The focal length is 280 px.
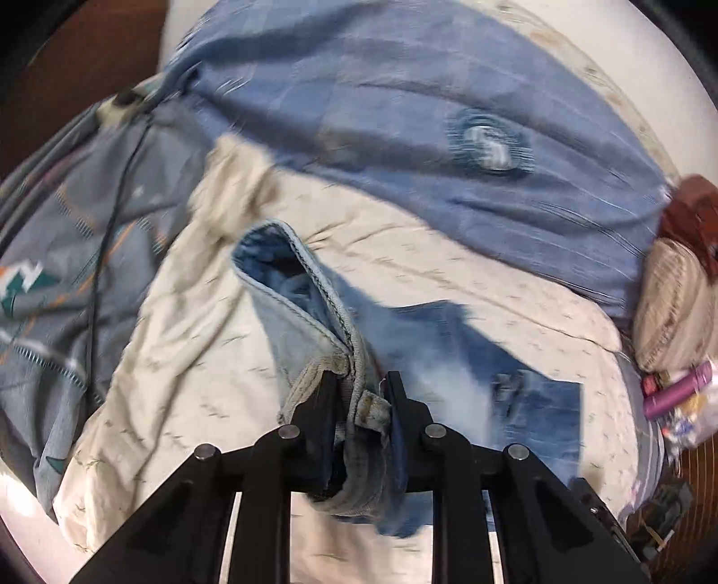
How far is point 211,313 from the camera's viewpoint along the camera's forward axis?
22.6 centimetres

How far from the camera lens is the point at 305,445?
0.235 feet

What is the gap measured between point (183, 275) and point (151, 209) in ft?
0.259

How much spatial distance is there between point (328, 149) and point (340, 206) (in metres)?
0.090

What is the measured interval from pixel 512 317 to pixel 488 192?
19.9cm

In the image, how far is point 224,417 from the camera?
18.1 cm

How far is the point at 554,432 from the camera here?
198 mm

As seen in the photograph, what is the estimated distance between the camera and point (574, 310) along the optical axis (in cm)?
36.8

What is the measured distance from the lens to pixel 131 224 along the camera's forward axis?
184 millimetres

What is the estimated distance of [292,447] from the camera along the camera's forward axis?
0.069 metres

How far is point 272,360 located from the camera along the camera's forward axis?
21.8 centimetres

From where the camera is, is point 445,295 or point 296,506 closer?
point 296,506

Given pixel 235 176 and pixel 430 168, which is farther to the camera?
pixel 430 168

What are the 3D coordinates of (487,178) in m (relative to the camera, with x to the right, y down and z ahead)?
(0.202, -0.203, 0.360)

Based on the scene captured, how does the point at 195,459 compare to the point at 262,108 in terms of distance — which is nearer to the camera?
the point at 195,459

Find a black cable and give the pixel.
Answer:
(103, 250)

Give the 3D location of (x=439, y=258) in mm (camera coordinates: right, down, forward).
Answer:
(109, -66, 352)

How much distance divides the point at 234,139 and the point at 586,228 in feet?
1.973

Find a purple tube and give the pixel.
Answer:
(678, 391)
